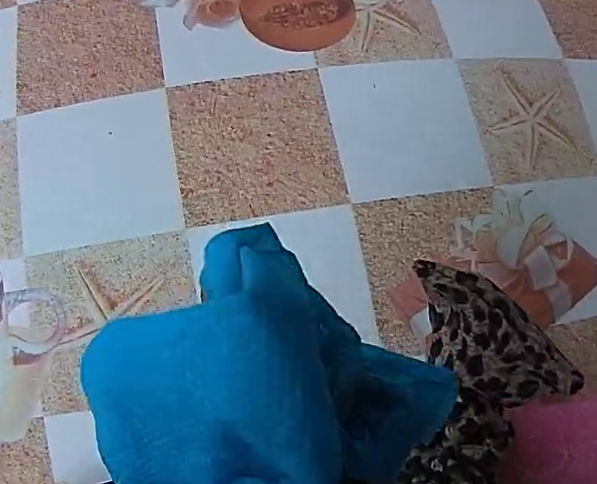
the depth at the spot at pixel 496,59?
Answer: Close to 25.5 cm.
Is the teal cloth seen at 242,406 set back farther from the camera than the tabletop seen at 102,164?
Answer: nope
Guess how far the spot at pixel 325,459 is from the lens.
Answer: It's roughly 8.1 cm from the lens.
For this image, determine the depth of the spot at pixel 436,241.
Answer: About 22.8 cm.
For the spot at pixel 273,307 and the spot at pixel 362,334, which is farther from the camera?
Answer: Probably the spot at pixel 362,334.
